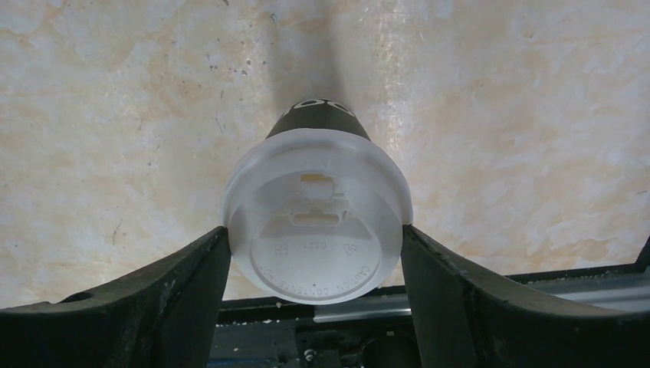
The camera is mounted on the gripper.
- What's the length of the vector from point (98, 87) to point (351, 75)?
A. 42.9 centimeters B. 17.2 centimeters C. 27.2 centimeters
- B
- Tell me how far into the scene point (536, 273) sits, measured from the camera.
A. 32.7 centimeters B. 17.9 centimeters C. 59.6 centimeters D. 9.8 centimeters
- A
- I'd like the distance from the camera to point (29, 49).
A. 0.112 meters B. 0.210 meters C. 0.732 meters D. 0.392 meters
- B
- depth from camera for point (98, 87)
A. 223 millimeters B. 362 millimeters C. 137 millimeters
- A
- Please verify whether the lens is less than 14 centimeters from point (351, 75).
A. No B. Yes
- A
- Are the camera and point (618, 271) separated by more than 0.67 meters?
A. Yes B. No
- B
